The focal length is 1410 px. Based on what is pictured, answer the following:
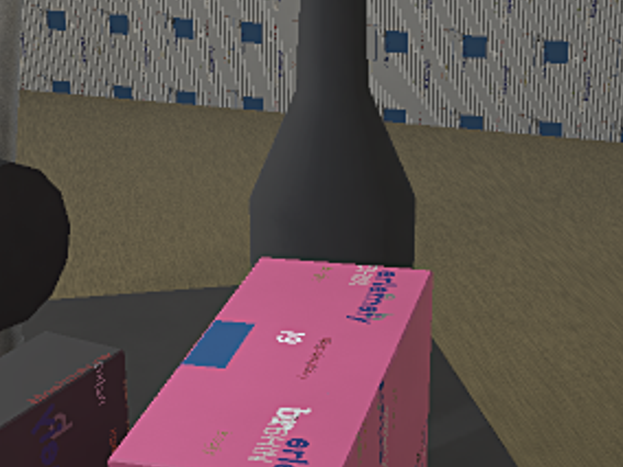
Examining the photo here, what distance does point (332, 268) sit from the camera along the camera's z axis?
1.656 ft

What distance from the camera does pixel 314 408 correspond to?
40.2 cm

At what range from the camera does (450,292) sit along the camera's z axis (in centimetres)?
275.4

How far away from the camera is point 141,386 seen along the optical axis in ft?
2.915
